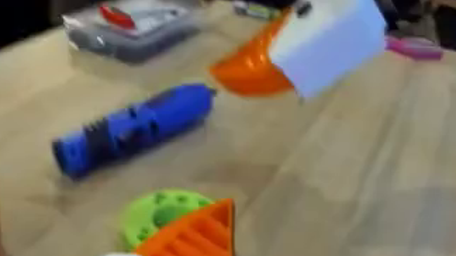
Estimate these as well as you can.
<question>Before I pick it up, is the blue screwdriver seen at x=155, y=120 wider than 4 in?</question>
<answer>No.</answer>
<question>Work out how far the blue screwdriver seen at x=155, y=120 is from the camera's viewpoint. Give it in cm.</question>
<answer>Maybe 54 cm.</answer>
